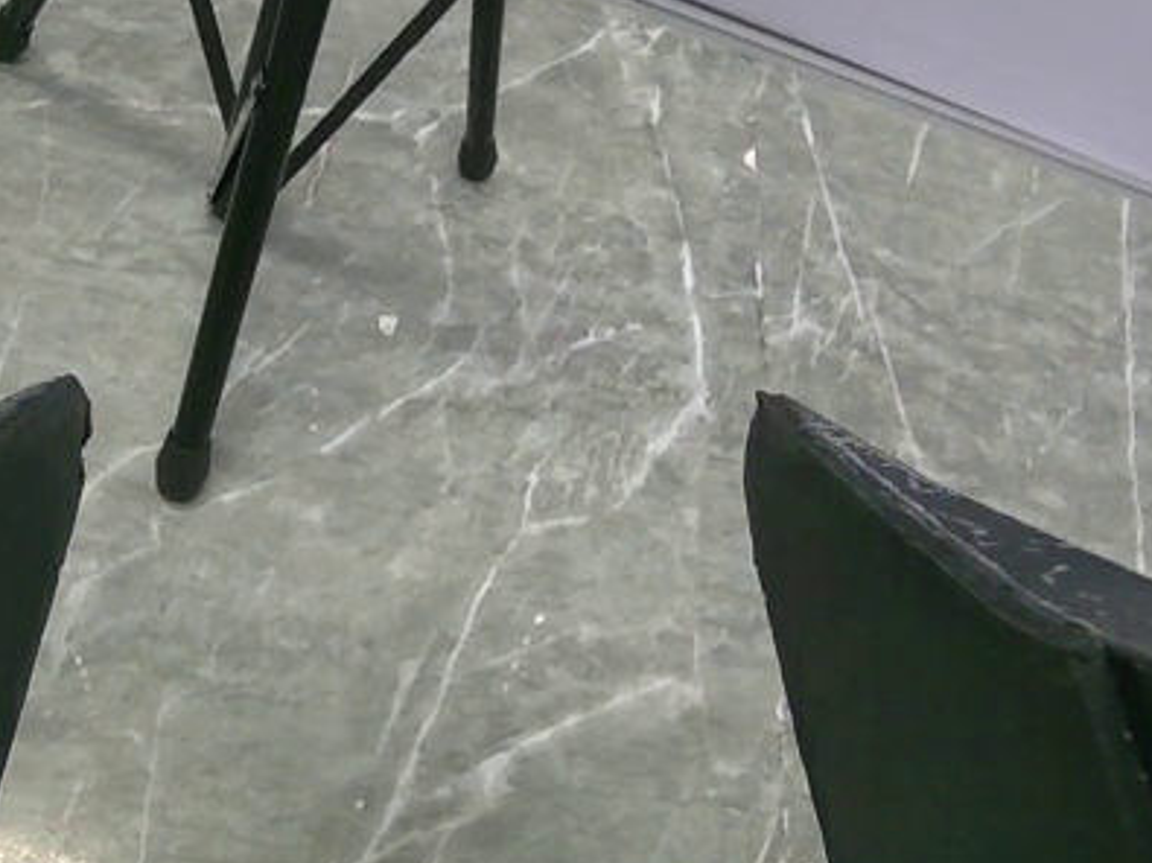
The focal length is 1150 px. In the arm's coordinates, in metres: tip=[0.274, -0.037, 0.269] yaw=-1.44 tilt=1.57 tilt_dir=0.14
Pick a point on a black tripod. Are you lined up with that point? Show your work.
Black tripod: pixel (263, 155)
Where the gripper would land if lowered vertically: (140, 854)
Error right in the image ≈ -0.013 m, ignoring height (the point only appears right of the landing spot because of the viewpoint)
Error up in the image ≈ 0.158 m
Image right, in the arm's axes = (cos(yaw), sin(yaw)) = (cos(-1.44), sin(-1.44)) = (0.130, -0.991)
Image up, in the arm's axes = (-sin(yaw), cos(yaw)) = (0.991, 0.130)
Move = error right * image right + error up * image up = -0.013 * (0.130, -0.991) + 0.158 * (0.991, 0.130) = (0.155, 0.033) m
Target = tip + move = (0.274, -0.037) + (0.155, 0.033) = (0.429, -0.004) m
Length of the move = sqrt(0.155^2 + 0.033^2) = 0.158 m
Lined up (within 0.02 m)? 0.158 >= 0.02, so no
